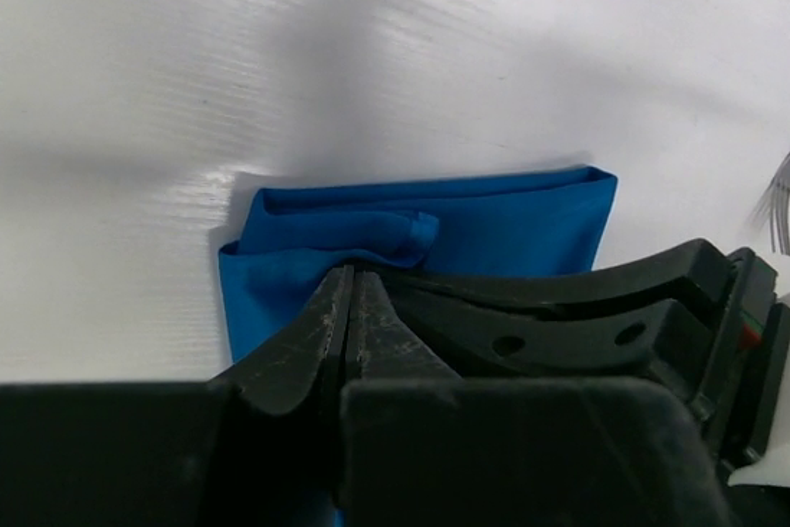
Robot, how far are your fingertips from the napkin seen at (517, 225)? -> approx. 0.115 metres
